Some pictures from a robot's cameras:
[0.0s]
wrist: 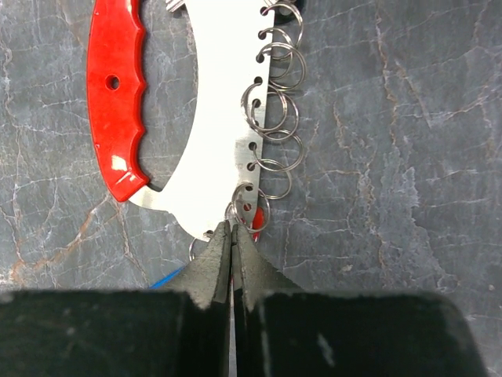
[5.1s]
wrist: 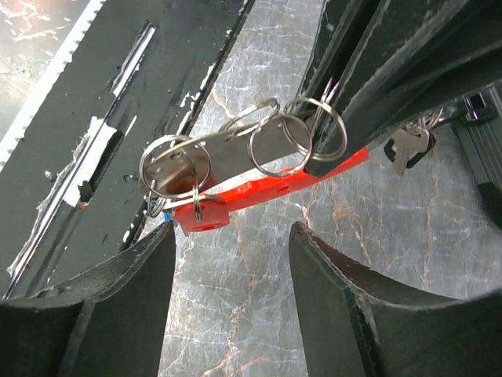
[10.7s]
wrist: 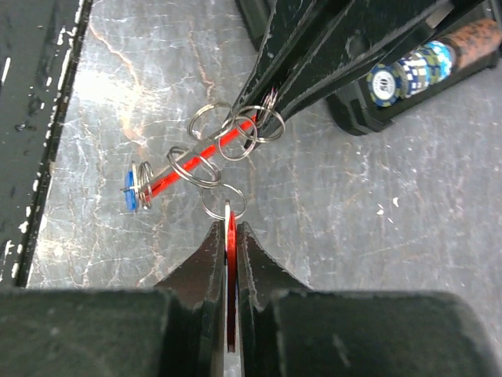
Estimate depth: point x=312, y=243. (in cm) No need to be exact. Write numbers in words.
Thirty-five centimetres.
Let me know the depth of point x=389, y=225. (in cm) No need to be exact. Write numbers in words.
Thirty-nine centimetres.
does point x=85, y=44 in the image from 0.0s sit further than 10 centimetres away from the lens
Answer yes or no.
Yes.
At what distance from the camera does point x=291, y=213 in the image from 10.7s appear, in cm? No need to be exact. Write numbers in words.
Thirty-four centimetres.
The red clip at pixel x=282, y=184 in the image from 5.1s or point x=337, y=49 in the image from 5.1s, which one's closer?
Point x=337, y=49 in the image from 5.1s.
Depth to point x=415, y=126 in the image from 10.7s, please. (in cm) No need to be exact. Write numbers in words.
Forty-one centimetres.
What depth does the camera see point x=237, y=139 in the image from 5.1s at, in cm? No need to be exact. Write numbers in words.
Eleven centimetres.
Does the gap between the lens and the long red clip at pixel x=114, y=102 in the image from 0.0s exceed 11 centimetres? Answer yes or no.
Yes.
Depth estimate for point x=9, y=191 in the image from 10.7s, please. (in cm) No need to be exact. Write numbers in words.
Twenty-five centimetres.
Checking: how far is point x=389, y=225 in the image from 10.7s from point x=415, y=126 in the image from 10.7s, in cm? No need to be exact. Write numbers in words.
Twelve centimetres.
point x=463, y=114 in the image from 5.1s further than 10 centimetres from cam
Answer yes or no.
Yes.
